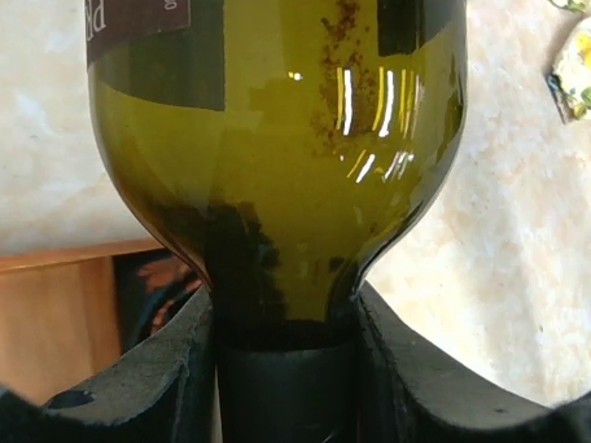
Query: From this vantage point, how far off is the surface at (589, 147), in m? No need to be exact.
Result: 0.68
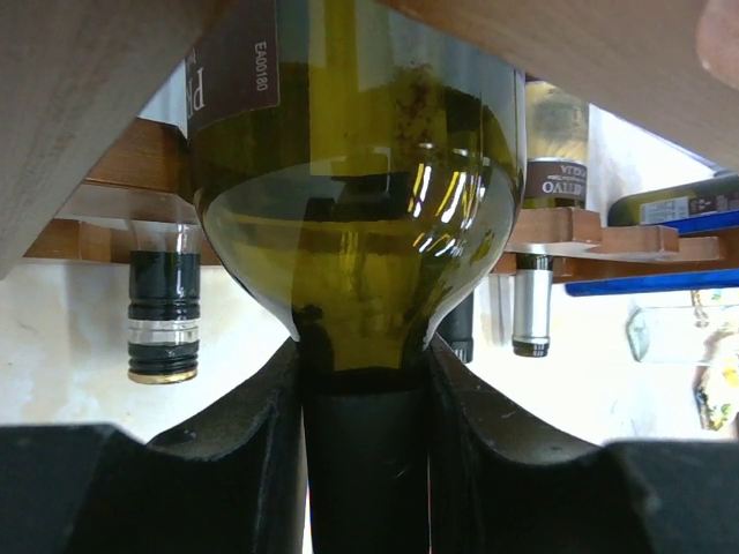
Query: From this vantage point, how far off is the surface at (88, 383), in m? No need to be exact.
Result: 0.22
